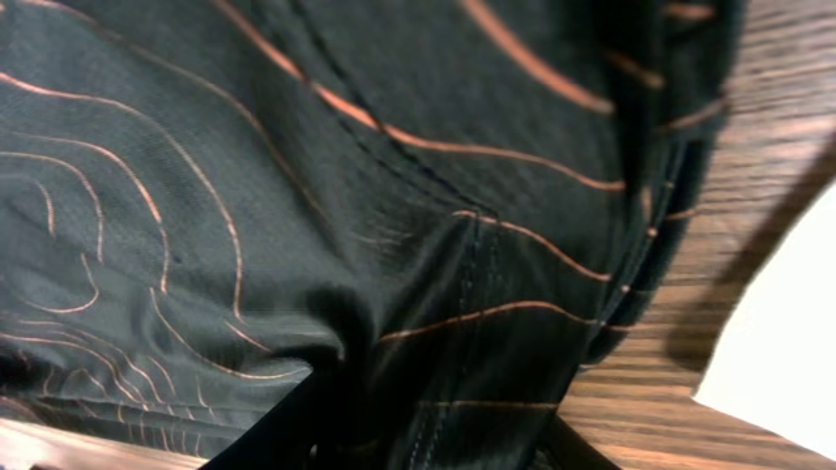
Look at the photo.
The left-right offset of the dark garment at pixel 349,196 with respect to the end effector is 1.1 cm left.
